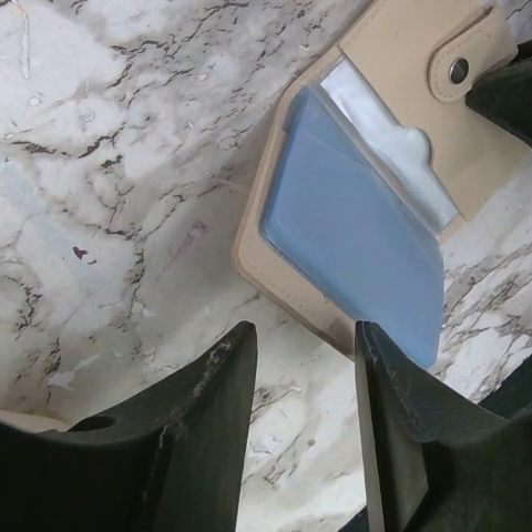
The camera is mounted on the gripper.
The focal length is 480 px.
1. right shift needed to reach the small tan folding card holder at (351,216)?
Options: Yes | No
Yes
2. How far in front of the tool tip does the small tan folding card holder at (351,216) sit along the approach axis, ignoring sideways offset?
Options: 2.1 cm | 3.7 cm
3.7 cm
